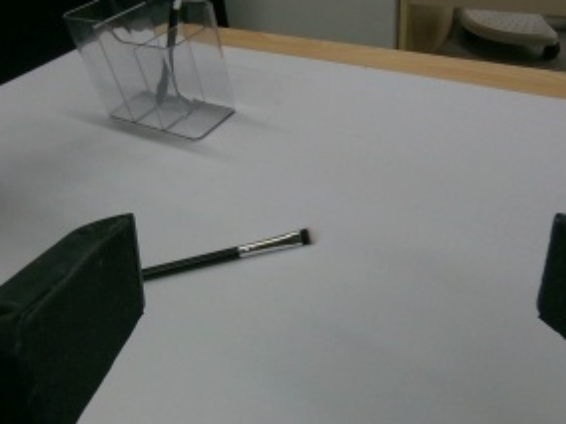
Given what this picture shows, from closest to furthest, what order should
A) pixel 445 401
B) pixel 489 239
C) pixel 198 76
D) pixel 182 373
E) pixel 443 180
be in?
pixel 445 401 → pixel 182 373 → pixel 489 239 → pixel 443 180 → pixel 198 76

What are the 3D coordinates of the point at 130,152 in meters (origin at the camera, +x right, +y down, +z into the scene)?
(-0.135, -0.053, 0.389)

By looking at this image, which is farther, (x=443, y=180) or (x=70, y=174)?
(x=70, y=174)

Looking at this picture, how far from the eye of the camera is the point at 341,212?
296 millimetres

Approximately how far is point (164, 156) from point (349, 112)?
168mm

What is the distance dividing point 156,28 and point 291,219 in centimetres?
23.0

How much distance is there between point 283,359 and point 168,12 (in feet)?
1.03

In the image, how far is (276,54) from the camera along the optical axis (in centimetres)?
50.5

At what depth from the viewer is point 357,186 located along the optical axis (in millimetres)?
313

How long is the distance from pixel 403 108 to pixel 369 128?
43 mm

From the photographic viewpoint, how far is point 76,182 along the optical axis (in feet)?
1.20

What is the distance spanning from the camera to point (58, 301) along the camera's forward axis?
0.213ft

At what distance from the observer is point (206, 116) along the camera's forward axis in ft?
1.26

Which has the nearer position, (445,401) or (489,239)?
(445,401)

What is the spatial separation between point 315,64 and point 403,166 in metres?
0.20

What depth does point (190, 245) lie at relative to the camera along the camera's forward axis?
11.51 inches

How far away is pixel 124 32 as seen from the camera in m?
0.38

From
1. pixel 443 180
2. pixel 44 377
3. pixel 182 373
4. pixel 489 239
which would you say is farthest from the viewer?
pixel 443 180

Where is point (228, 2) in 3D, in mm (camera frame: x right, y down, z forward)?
(-214, -822, 1686)

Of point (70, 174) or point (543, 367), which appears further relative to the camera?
point (70, 174)

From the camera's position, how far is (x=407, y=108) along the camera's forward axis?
38.0 centimetres

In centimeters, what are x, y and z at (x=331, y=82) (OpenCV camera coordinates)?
(5.0, -13.2, 43.6)

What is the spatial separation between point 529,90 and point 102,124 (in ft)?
1.39
